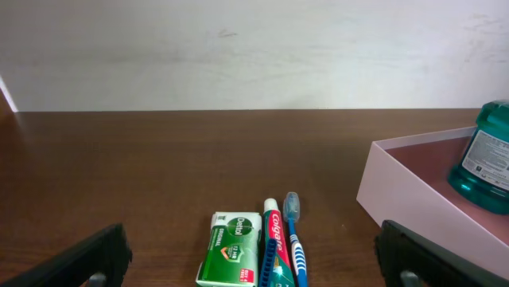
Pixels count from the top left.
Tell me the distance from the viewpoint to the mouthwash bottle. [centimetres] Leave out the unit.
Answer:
32.8
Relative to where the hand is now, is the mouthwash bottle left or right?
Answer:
right
